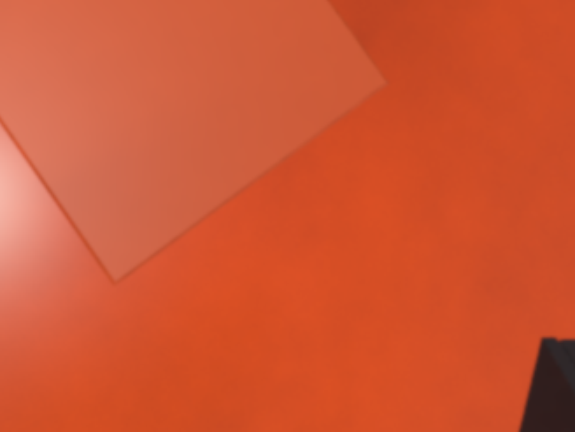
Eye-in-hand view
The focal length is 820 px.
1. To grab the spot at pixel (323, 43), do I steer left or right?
Right
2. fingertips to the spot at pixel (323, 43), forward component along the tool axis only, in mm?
76 mm
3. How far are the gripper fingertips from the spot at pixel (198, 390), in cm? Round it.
12 cm
